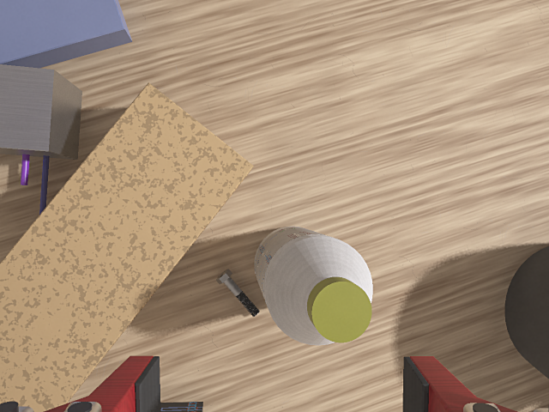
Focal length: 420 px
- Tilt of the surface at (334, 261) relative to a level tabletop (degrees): 58°
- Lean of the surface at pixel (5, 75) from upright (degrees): 90°
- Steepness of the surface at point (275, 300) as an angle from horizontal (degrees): 58°
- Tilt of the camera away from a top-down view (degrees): 6°
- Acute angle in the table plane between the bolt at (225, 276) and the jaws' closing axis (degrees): 50°
